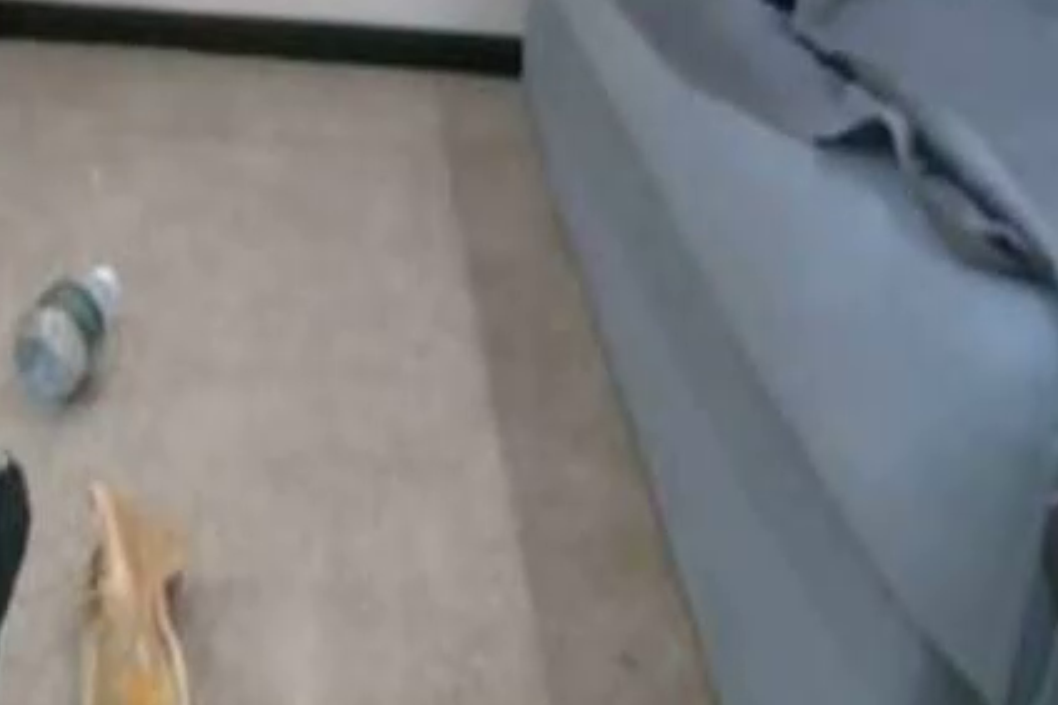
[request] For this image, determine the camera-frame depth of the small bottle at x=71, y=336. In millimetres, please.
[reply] 993
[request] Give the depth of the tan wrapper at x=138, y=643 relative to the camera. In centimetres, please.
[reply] 69.7
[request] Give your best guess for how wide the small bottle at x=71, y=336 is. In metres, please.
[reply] 0.076
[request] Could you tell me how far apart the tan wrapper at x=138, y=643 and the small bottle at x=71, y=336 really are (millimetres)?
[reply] 361
